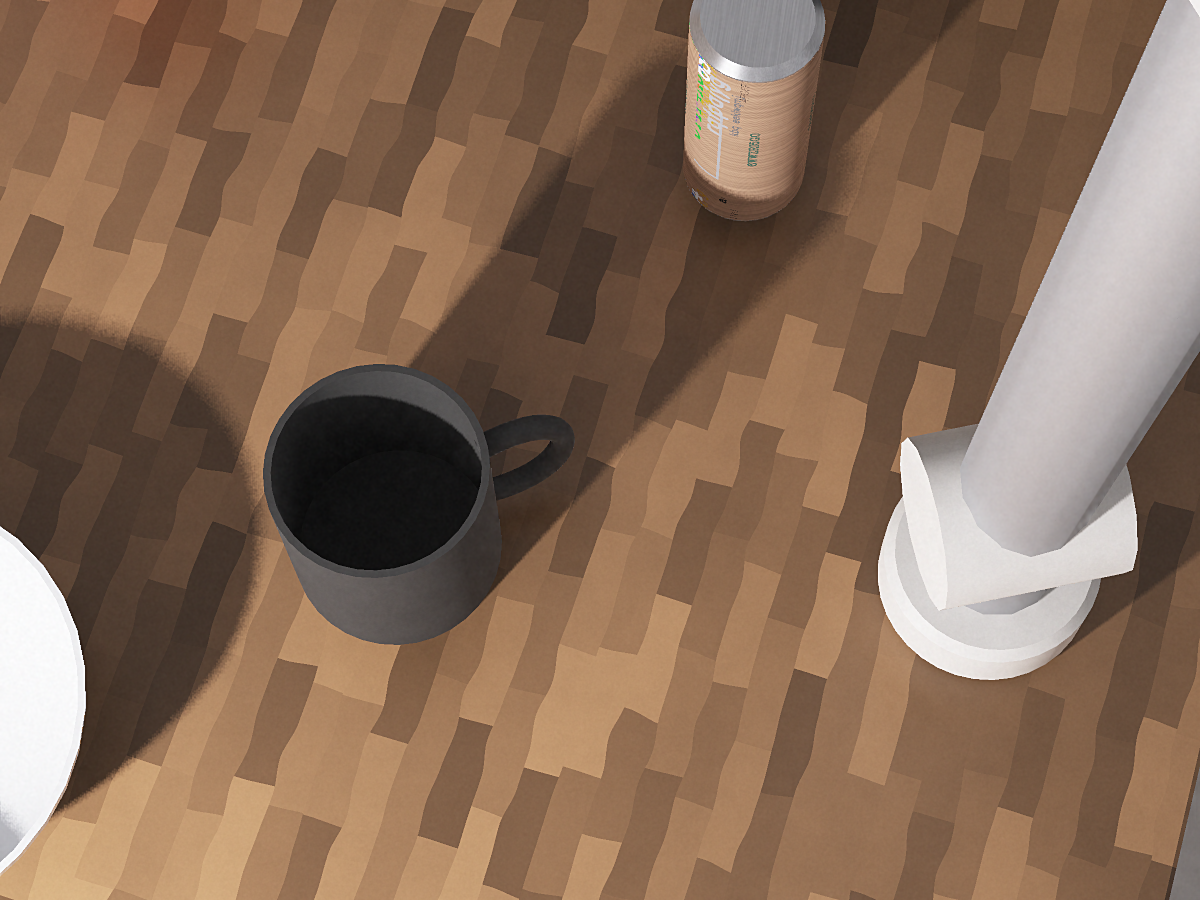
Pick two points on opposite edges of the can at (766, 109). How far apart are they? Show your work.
Actual size ≈ 5.1 cm
Endpoints: (686, 106), (812, 112)
Size in pixels = √((812 − 686)² + (112 − 106)²) = 126 px
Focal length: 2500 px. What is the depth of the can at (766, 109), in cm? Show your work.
Depth = focal length × actual size / size in pixels = 2500 × 5.1 / 126 = 101.2 cm
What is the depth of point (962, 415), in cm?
105.7
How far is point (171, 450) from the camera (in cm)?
105.6
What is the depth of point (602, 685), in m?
1.019
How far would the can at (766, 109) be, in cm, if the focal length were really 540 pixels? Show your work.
Depth = focal length × actual size / size in pixels = 540 × 5.1 / 126 = 21.9 cm
